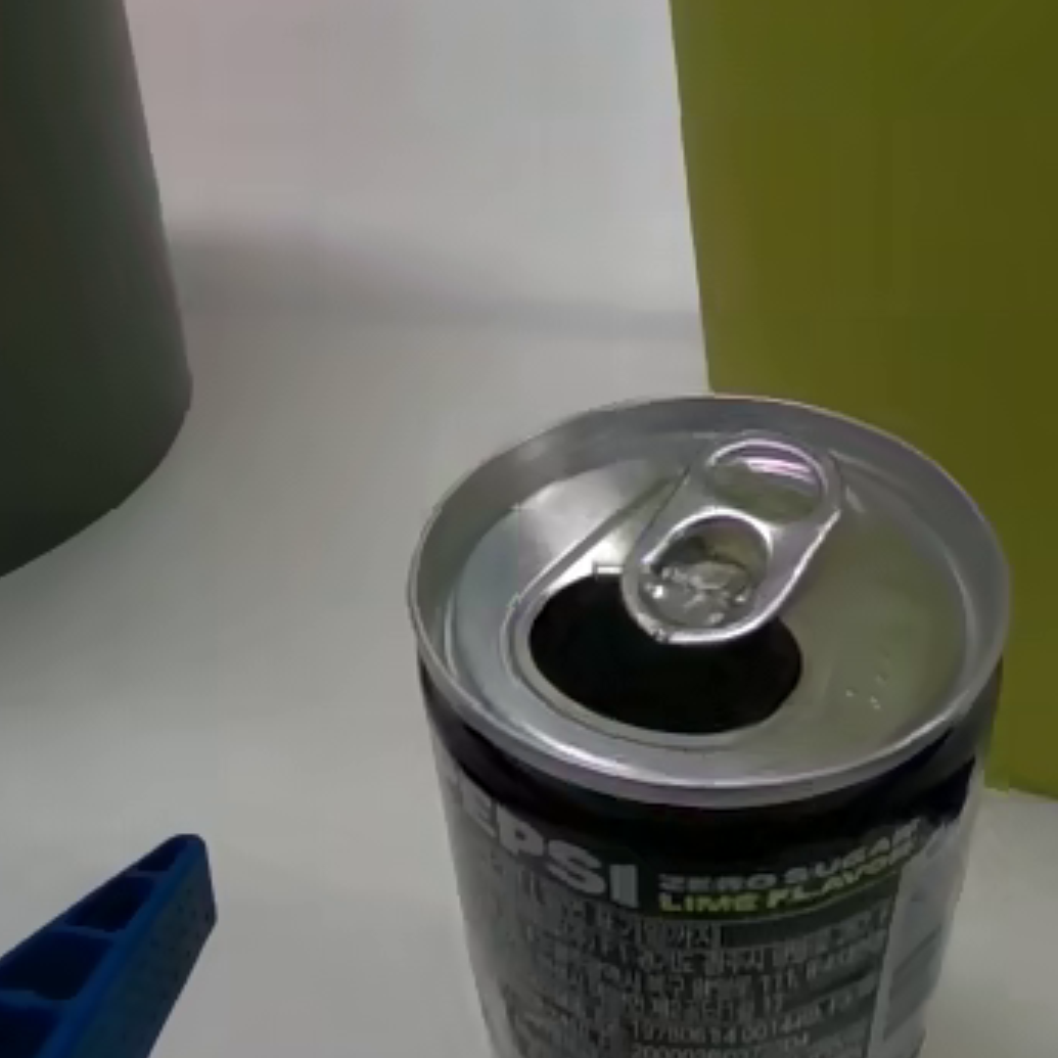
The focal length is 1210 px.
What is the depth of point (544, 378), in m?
0.328
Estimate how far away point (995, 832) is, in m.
0.207
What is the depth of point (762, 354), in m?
0.195
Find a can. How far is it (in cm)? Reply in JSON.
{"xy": [709, 759], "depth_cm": 9.1}
